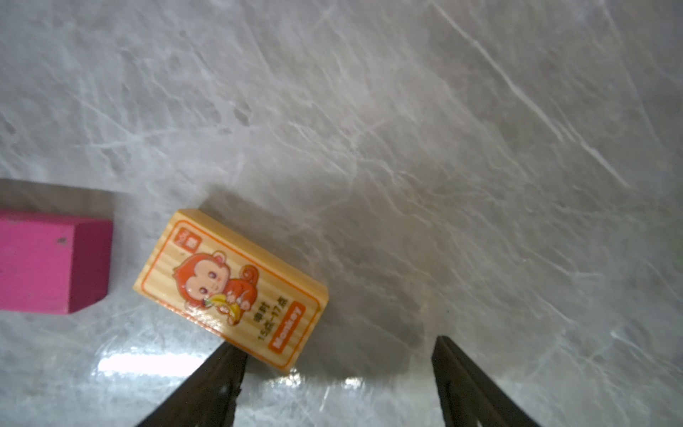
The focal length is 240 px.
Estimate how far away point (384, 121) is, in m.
0.10
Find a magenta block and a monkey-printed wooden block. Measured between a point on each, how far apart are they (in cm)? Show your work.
Magenta block: pixel (55, 249), depth: about 7.7 cm
Monkey-printed wooden block: pixel (214, 278), depth: about 8.3 cm
Offset in the image plane: about 4.9 cm
Depth offset = 8.3 - 7.7 = 0.6 cm
Distance = sqrt(offset in the image plane^2 + depth offset^2) = sqrt(4.9^2 + 0.6^2) = 4.9 cm
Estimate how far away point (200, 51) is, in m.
0.09
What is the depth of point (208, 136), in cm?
9.4
